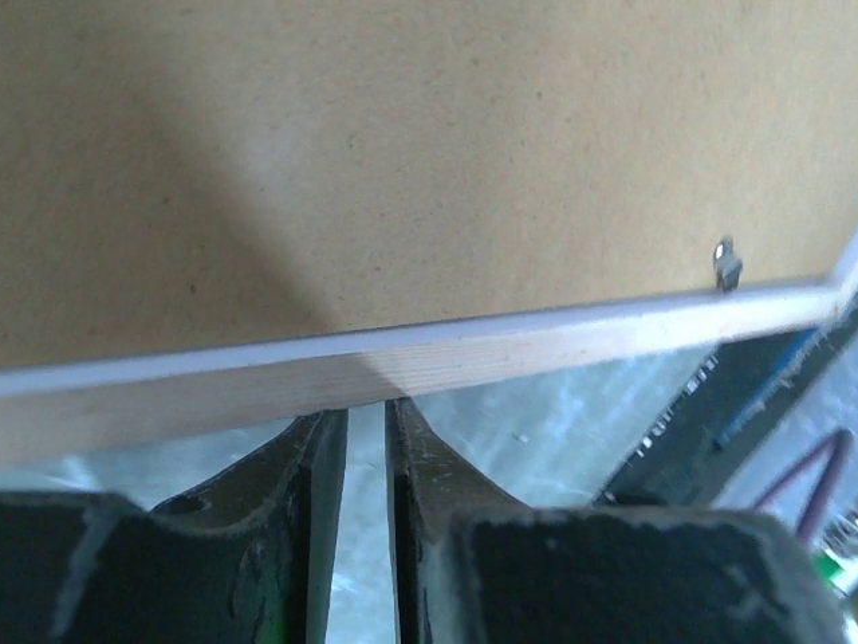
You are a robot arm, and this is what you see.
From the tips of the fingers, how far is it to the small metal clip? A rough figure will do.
~13 cm.
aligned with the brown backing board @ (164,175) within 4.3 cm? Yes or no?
No.
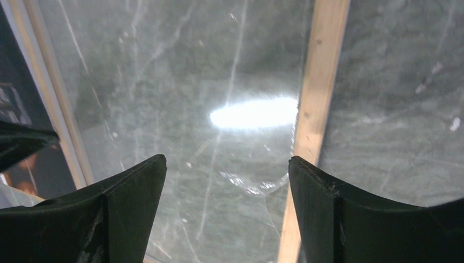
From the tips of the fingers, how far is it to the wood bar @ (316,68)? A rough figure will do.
~9 cm.
